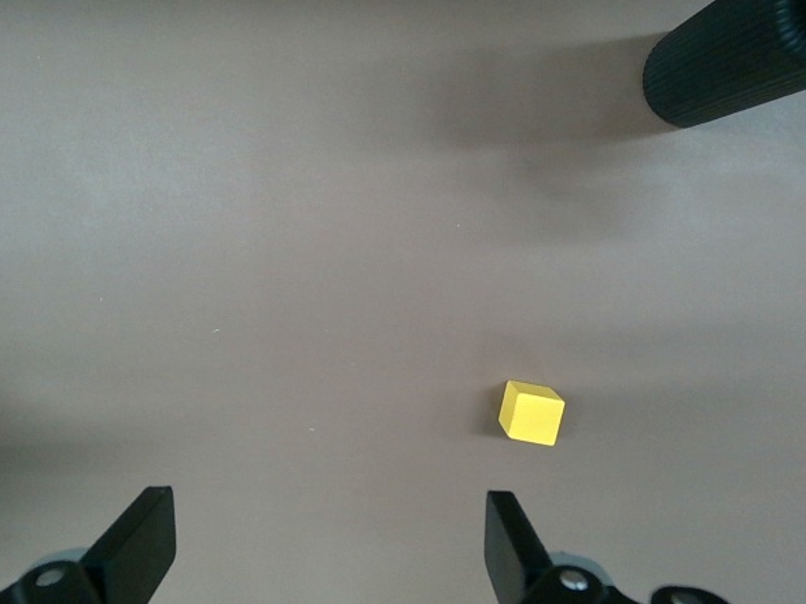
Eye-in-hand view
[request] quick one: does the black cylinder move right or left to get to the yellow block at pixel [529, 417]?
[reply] left
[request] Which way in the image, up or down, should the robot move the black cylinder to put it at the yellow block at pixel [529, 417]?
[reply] down
